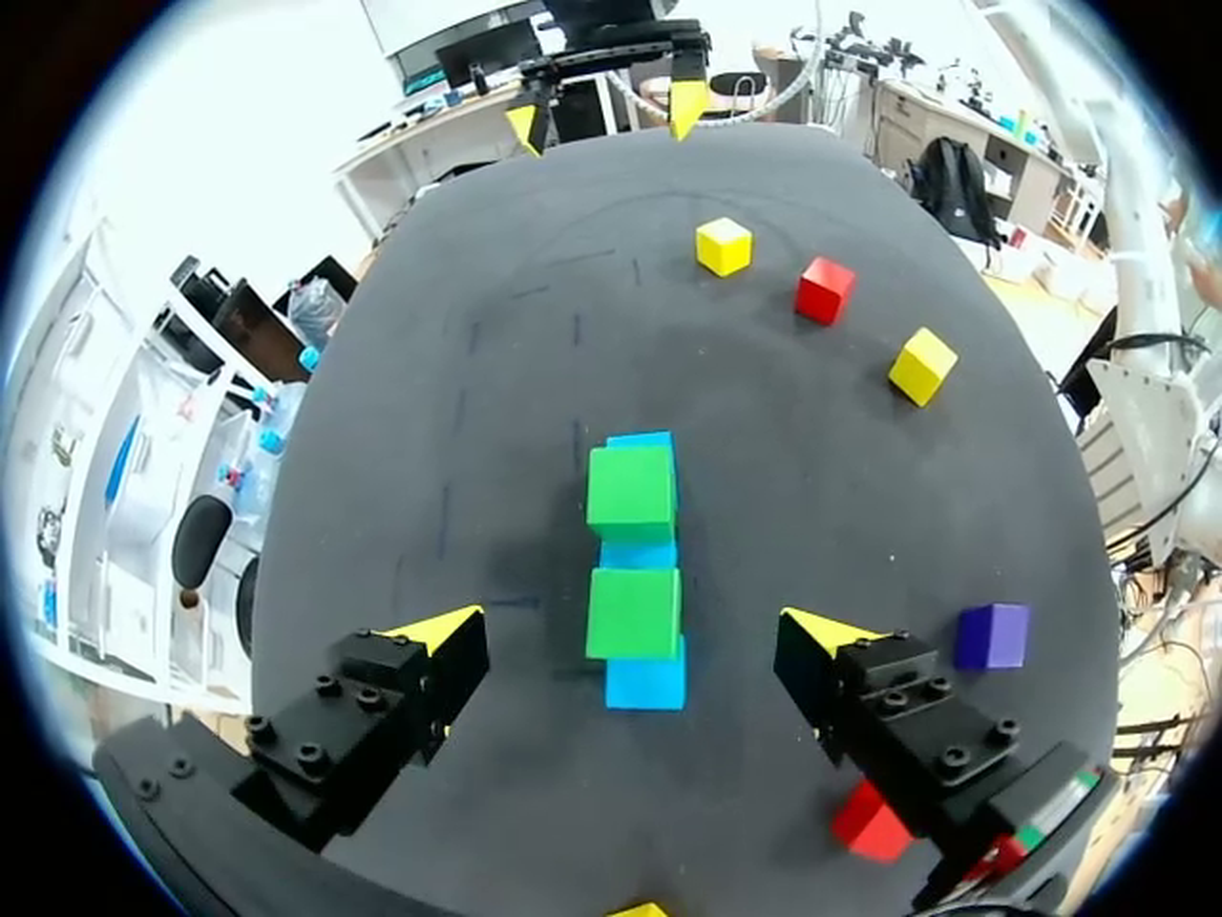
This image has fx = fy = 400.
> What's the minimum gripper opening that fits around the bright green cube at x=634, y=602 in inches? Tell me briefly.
Best guess: 1.1 inches.
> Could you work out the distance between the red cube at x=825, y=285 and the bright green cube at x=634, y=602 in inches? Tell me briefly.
Just about 8.6 inches.
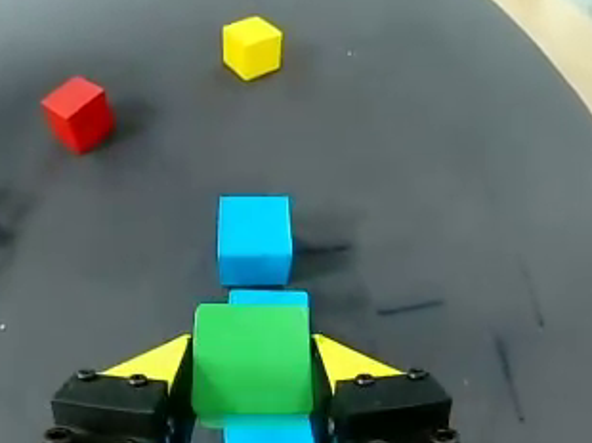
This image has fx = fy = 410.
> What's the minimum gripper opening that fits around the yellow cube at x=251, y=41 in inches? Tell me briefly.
Best guess: 1.5 inches.
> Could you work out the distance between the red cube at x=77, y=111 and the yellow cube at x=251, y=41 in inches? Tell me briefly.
Just about 4.7 inches.
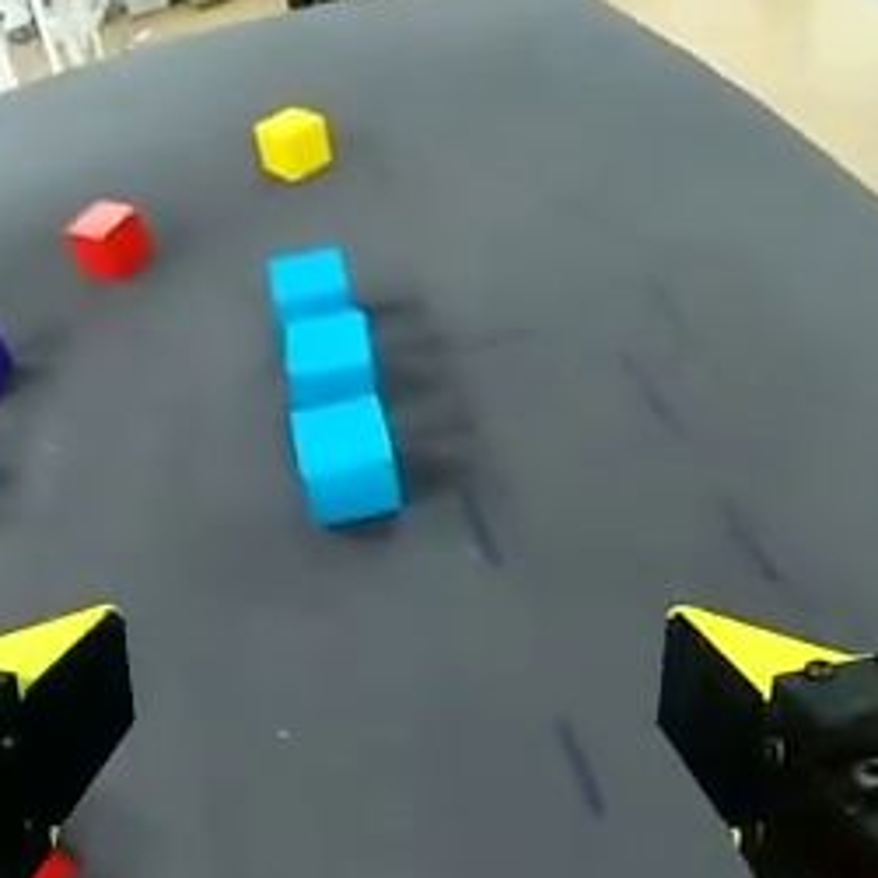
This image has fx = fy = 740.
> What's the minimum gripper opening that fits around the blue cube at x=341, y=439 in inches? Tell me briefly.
Best guess: 1.2 inches.
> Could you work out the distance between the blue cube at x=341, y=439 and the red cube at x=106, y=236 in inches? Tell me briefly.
Just about 7.8 inches.
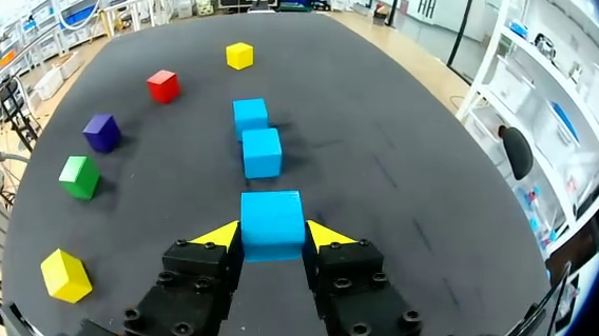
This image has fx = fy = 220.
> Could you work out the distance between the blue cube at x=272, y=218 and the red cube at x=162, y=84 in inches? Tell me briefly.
Just about 8.9 inches.
